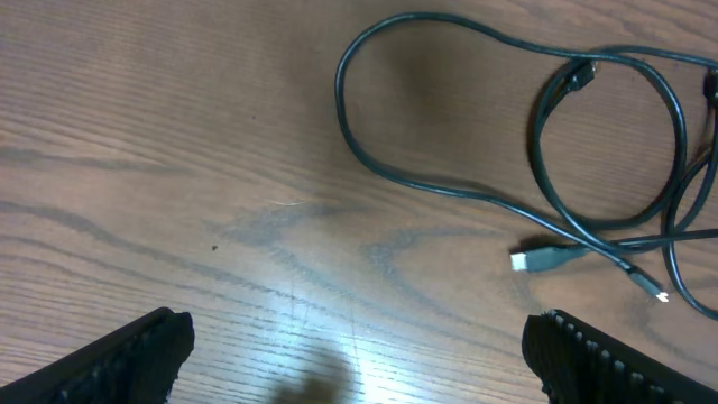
Q1. Tell me the gap between the fingertips and the plug at pixel (x=536, y=258). In centimetres, please.
A1. ~22.9 centimetres

